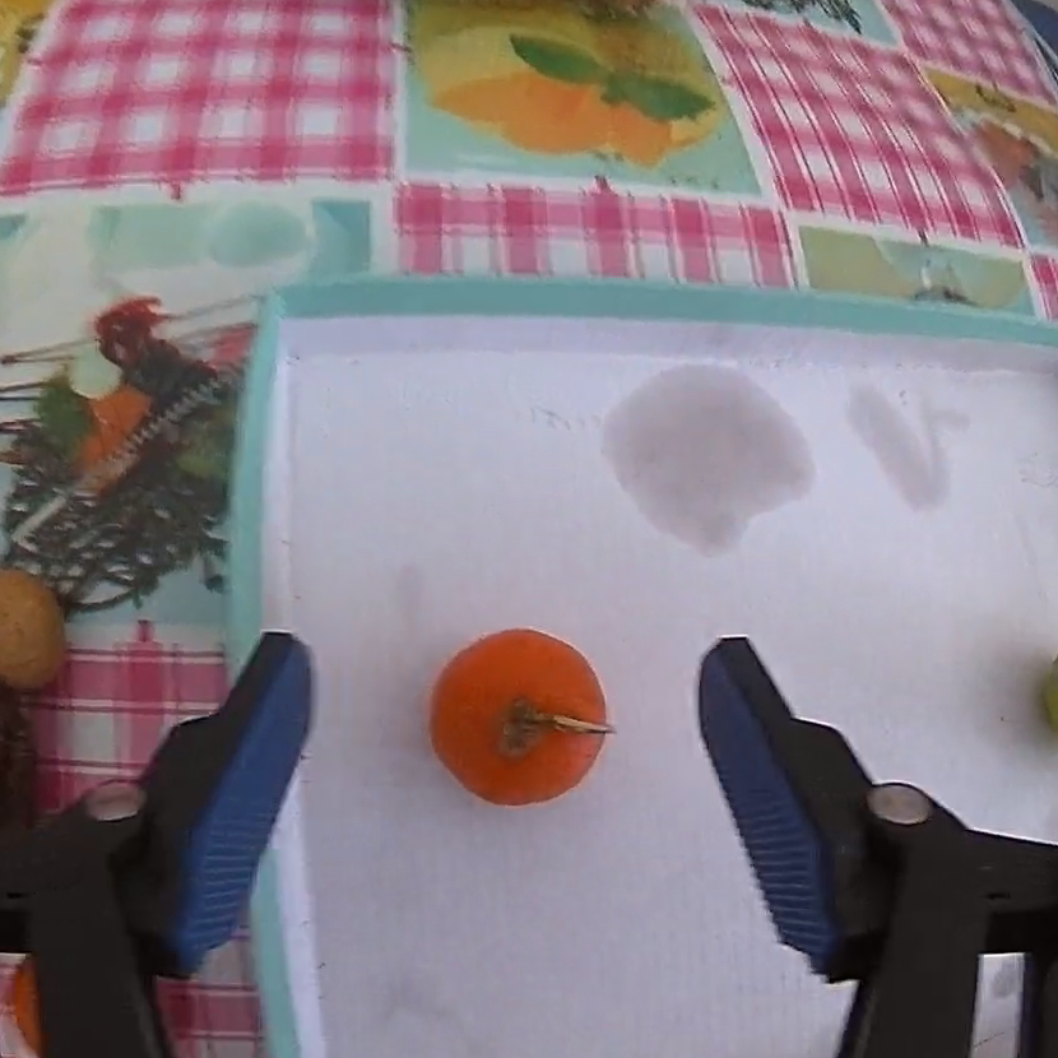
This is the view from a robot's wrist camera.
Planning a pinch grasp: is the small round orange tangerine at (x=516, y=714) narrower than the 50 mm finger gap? yes
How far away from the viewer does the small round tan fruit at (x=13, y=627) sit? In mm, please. About 135 mm from the camera.
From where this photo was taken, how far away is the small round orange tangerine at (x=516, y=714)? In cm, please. About 13.7 cm.
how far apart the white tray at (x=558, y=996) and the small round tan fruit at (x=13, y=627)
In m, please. About 0.142 m.
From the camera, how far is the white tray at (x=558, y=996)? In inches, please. Around 5.6 in.
